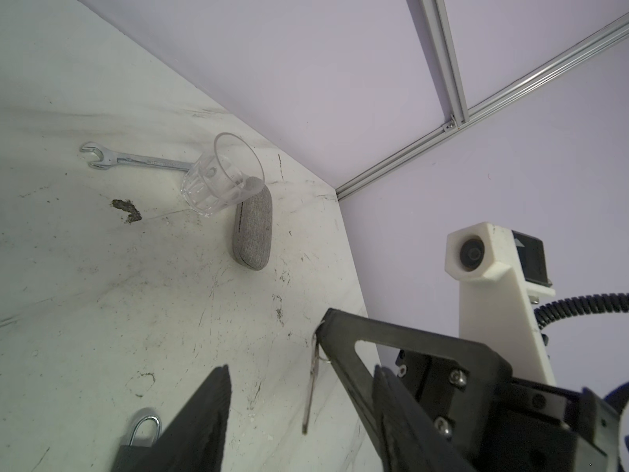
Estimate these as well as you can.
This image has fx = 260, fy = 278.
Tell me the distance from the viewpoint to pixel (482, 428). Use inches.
4.7

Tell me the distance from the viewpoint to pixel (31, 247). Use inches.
8.4

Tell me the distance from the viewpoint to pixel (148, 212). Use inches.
12.2

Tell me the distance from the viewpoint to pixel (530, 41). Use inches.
22.1

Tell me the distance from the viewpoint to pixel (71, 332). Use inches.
8.5

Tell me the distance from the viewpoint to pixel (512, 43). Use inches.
21.8

